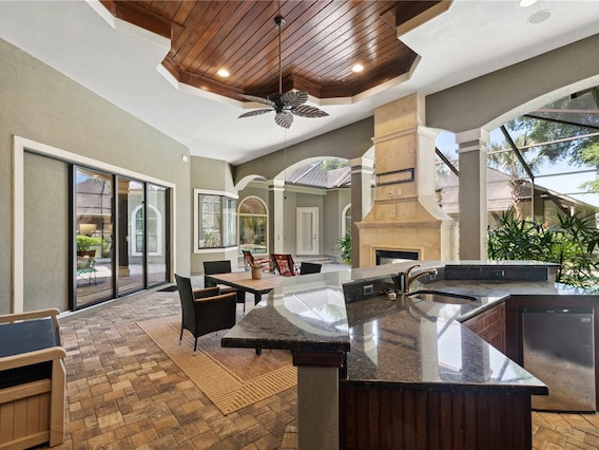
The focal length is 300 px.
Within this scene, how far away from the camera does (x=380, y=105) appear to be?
495 centimetres

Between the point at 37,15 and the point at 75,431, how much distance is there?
11.6ft

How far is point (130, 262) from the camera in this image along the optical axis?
5.67 m

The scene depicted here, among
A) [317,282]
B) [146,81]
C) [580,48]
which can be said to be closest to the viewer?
[317,282]

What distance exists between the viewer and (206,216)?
27.8 feet

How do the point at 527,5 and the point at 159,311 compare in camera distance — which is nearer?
the point at 527,5

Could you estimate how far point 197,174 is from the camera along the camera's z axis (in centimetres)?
826

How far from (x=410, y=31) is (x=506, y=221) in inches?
116

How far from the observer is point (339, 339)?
914 mm

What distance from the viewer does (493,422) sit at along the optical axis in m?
1.01

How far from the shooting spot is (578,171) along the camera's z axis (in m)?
6.46

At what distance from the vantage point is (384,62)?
160 inches

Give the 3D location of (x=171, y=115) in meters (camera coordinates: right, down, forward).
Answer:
(-2.25, -1.92, 5.37)

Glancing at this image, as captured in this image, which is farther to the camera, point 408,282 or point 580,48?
point 580,48

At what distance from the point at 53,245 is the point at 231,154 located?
486 centimetres

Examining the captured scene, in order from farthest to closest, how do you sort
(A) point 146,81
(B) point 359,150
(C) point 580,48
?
(B) point 359,150 > (A) point 146,81 > (C) point 580,48

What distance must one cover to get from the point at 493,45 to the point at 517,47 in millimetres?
302

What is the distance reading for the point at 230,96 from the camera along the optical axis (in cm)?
485

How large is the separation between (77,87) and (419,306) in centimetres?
500

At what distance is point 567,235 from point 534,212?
12.4 feet

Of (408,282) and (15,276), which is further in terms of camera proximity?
(15,276)

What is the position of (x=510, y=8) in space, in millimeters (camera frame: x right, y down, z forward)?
(1930, -1967, 2721)

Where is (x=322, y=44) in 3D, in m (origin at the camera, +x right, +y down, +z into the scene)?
(0.27, -2.13, 3.59)
